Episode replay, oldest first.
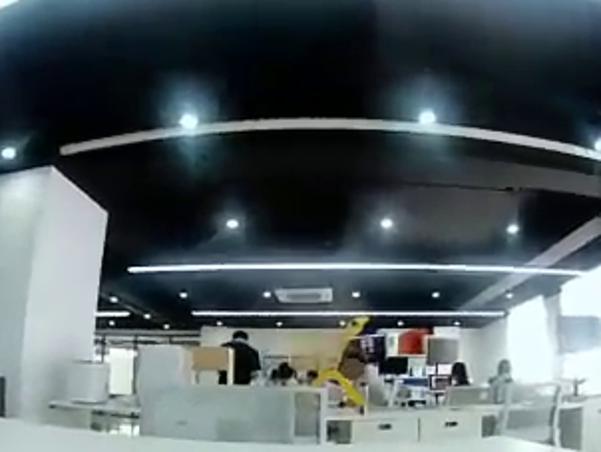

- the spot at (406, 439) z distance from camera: 7.1 ft.
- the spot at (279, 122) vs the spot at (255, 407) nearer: The spot at (255, 407).
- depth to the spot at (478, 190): 13.5 ft.
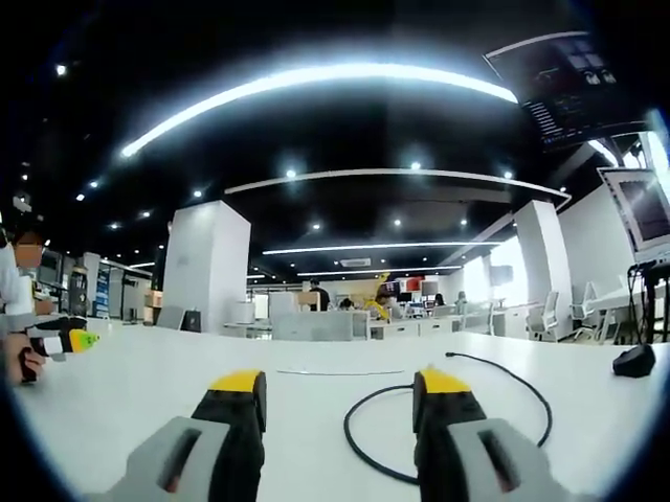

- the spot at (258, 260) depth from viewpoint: 18.5 ft.
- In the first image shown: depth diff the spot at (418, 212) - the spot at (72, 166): 4.0 ft.
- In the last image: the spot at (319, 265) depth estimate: 18.7 ft.
